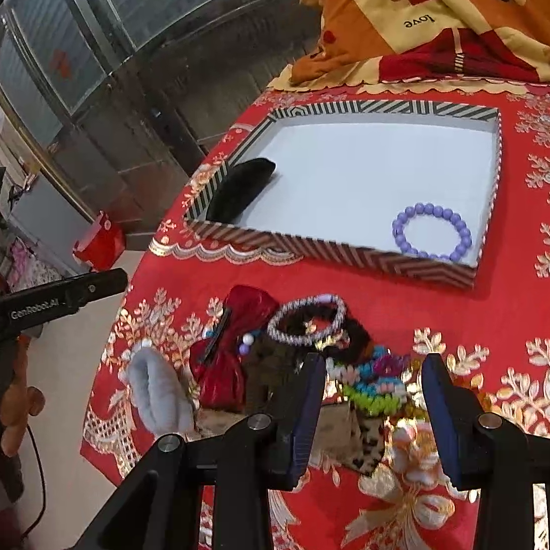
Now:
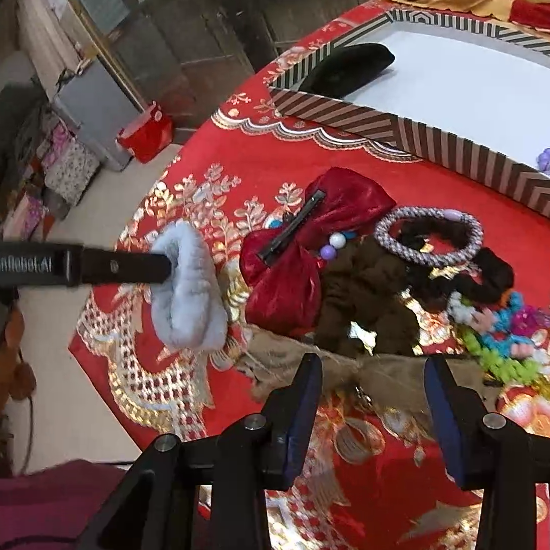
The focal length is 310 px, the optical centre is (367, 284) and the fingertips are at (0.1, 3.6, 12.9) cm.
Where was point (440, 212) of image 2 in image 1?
[315, 299]
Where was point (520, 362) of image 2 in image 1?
[384, 398]
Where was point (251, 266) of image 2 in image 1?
[197, 368]
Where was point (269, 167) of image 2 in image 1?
[198, 285]
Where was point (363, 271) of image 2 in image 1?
[266, 358]
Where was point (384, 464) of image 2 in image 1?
[314, 489]
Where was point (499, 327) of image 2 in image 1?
[364, 376]
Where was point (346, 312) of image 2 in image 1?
[262, 389]
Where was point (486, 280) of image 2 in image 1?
[351, 344]
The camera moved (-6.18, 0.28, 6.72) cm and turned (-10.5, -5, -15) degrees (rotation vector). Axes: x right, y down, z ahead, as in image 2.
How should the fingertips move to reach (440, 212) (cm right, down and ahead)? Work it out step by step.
Match in image 1: (315, 299)
Lens distortion: small
Corrected for the turn = (315, 299) rotated by (10.5, 5, 15) degrees = (347, 232)
Disparity in x = 347 − 440 = -93 px
Pixels from centre = 347 − 367 = -20 px
Depth = (focal length × move right − pixels from centre × move ahead) / disparity = (310 × (-6.18) − (-20) × 6.72) / (-93) = (-1915.8 − (-134.4)) / (-93) = -1781.4 / (-93) = 19.2 cm
Right of the camera ≈ 4.6 cm
Down from the camera ≈ -4.6 cm
Offset = (right, down, depth) − fingertips = (4.6, -4.6, 19.2) − (0.1, 3.6, 12.9) = (4.5, -8.2, 6.3) cm
Between the fingers? no
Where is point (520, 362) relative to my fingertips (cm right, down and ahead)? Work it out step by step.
Match in image 1: (384, 398)
Lens distortion: too large to triangulate
Depth by eye ≈ 13.6 cm
Right of the camera ≈ 7.5 cm
Down from the camera ≈ 3.9 cm
Offset = (right, down, depth) − fingertips = (7.5, 3.9, 13.6) − (0.1, 3.6, 12.9) = (7.4, 0.3, 0.7) cm
Between the fingers? no
